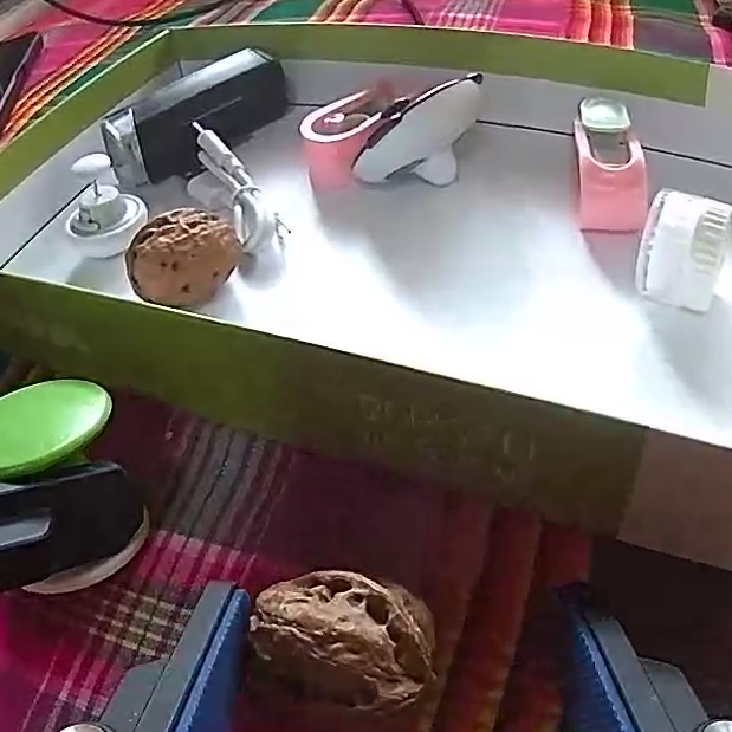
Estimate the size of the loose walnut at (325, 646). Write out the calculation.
True span: about 2.9 cm
Opposite edges: (248, 646), (435, 646)
Apparent span = 435 - 248 = 187 px
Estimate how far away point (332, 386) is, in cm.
13.0
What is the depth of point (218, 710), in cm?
9.6
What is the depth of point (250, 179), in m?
0.21
